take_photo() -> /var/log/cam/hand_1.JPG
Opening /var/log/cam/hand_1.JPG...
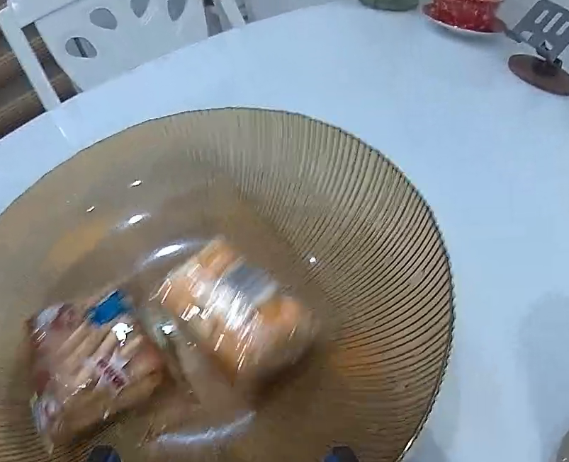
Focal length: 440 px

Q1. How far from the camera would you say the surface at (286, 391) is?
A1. Approximately 21.3 cm

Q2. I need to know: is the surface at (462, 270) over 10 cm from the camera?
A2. Yes

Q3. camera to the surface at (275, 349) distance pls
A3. Approximately 20.5 cm

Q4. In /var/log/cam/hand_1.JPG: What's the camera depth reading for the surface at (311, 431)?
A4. Approximately 19.3 cm

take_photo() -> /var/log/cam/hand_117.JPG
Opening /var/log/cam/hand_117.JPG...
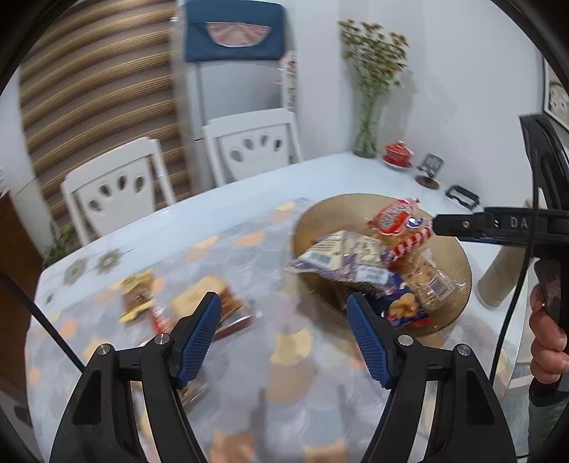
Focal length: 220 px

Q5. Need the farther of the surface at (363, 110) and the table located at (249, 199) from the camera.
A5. The surface at (363, 110)

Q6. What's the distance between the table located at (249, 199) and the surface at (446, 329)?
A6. Approximately 47.9 cm

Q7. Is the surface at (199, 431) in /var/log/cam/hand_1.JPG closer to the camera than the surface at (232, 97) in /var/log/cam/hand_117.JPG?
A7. Yes

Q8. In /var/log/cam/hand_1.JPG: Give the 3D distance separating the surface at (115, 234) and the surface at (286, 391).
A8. Approximately 16.0 cm

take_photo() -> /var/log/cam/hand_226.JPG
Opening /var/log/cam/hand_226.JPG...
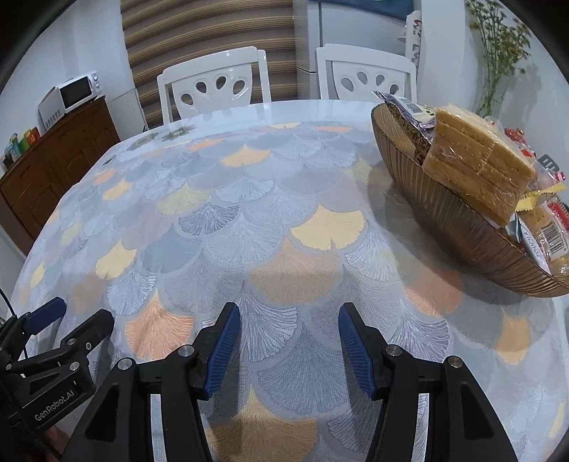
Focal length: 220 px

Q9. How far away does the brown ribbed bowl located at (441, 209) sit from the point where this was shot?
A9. Approximately 9.6 cm

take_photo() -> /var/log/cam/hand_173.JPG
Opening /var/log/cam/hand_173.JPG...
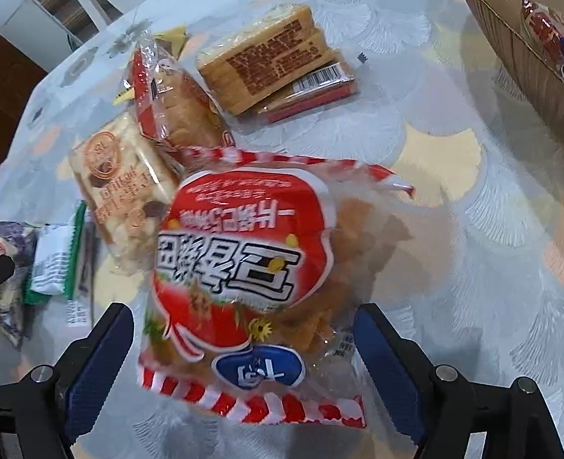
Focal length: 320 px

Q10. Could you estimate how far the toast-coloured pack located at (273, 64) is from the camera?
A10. Approximately 15.8 cm

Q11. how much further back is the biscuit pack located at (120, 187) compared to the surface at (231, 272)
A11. Approximately 5.3 cm

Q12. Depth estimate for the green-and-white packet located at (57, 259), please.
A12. Approximately 17.0 cm

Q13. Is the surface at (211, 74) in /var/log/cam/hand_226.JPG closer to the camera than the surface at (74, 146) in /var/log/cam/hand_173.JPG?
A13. No

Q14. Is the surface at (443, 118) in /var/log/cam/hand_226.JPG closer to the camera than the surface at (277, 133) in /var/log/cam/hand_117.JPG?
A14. Yes

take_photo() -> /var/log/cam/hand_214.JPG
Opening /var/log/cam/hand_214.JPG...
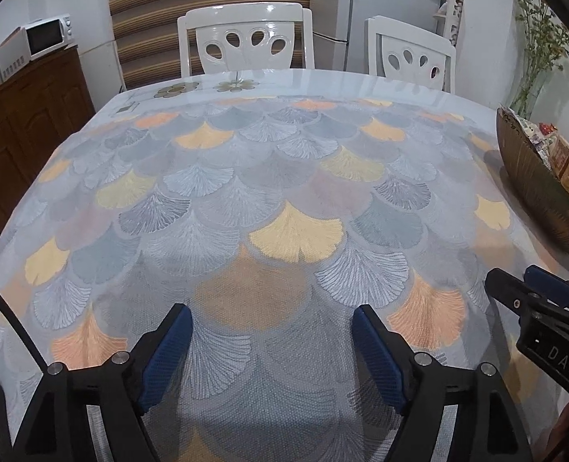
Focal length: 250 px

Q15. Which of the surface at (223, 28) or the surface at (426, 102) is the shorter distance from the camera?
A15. The surface at (426, 102)

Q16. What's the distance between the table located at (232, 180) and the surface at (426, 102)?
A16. Approximately 44.8 cm

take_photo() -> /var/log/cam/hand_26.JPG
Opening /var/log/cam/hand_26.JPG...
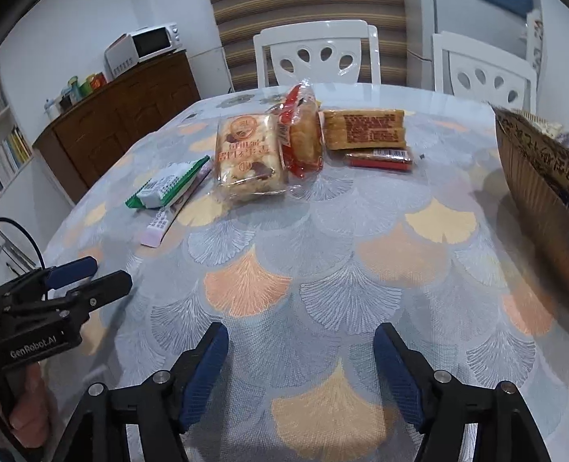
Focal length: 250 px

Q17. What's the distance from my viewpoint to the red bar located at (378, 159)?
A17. Approximately 19.9 cm

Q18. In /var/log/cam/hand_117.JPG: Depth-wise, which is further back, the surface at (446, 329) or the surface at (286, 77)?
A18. The surface at (286, 77)

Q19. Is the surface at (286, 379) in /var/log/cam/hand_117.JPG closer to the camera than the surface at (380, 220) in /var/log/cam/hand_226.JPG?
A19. No

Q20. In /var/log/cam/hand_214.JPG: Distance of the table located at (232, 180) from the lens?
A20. Approximately 18.1 cm

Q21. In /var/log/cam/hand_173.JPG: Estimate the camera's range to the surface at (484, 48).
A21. Approximately 15.0 cm

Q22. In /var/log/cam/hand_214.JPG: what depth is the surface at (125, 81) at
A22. Approximately 125.4 cm

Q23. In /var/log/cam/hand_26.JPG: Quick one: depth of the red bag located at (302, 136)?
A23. Approximately 18.1 cm

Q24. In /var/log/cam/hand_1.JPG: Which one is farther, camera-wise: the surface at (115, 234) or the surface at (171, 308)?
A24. The surface at (115, 234)

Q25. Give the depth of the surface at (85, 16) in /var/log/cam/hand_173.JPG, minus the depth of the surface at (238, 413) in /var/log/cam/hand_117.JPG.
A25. 101.7 cm

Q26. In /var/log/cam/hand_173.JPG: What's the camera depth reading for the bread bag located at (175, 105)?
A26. Approximately 13.4 cm

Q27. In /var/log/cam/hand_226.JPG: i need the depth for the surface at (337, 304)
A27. Approximately 12.7 cm

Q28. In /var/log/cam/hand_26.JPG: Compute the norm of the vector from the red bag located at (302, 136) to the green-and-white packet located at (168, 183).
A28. Approximately 12.3 cm

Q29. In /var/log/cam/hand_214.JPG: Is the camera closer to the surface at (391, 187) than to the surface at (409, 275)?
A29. No

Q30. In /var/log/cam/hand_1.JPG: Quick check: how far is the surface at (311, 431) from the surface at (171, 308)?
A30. Approximately 9.9 cm

